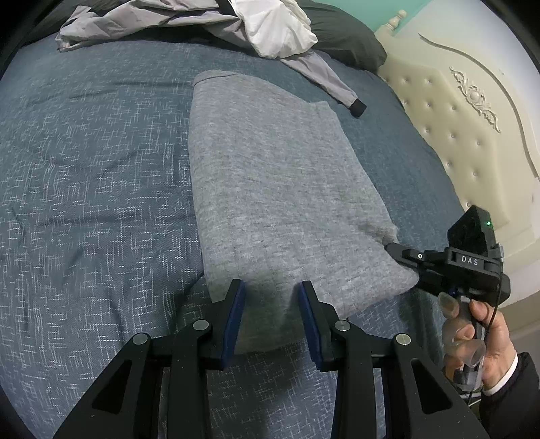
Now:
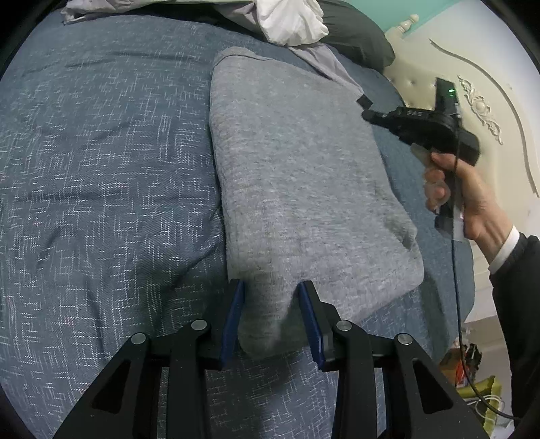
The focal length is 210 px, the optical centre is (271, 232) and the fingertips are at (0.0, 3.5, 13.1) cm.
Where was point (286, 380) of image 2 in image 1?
[291, 375]
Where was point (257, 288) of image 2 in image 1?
[256, 289]
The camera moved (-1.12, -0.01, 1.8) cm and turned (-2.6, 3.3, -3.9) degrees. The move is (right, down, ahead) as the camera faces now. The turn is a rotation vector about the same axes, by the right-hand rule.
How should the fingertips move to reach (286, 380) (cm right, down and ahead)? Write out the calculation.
Match in image 1: (291, 375)
Lens distortion: noticeable, but triangulation still works here
Corrected for the turn = (291, 375) rotated by (2.6, -3.3, 3.9) degrees = (269, 362)
Shift in y = 362 − 380 = -18 px
Pixels from centre = 362 − 232 = 130 px
Depth = (focal length × move down − pixels from centre × move ahead) ÷ shift = (210 × (-0.01) − 130 × 1.8) ÷ (-18) = (-2.1 − 234) ÷ (-18) = -236.1 ÷ (-18) = 13.1 cm
Right of the camera ≈ 1.2 cm
Down from the camera ≈ 11.3 cm
Offset = (right, down, depth) − fingertips = (1.2, 11.3, 13.1) − (0.0, 3.5, 13.1) = (1.2, 7.8, 0.0) cm
Between the fingers? no
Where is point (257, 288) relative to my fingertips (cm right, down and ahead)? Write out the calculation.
Match in image 1: (256, 289)
Lens distortion: small
Corrected for the turn = (256, 289) rotated by (2.6, -3.3, 3.9) degrees = (241, 278)
Shift in x = 241 − 257 = -16 px
Pixels from centre = 241 − 271 = -30 px
Depth = (focal length × move right − pixels from centre × move ahead) ÷ shift = (210 × (-1.12) − (-30) × 1.8) ÷ (-16) = (-235.2 − (-54)) ÷ (-16) = -181.2 ÷ (-16) = 11.3 cm
Right of the camera = (x − centre x) × depth ÷ focal length = (257 − 271) × 11.3 ÷ 210 = -0.8 cm
Down from the camera = (y − centre y) × depth ÷ focal length = (288 − 232) × 11.3 ÷ 210 = 3.0 cm
Offset = (right, down, depth) − fingertips = (-0.8, 3.0, 11.3) − (0.0, 3.5, 13.1) = (-0.8, -0.5, -1.8) cm
Between the fingers? yes
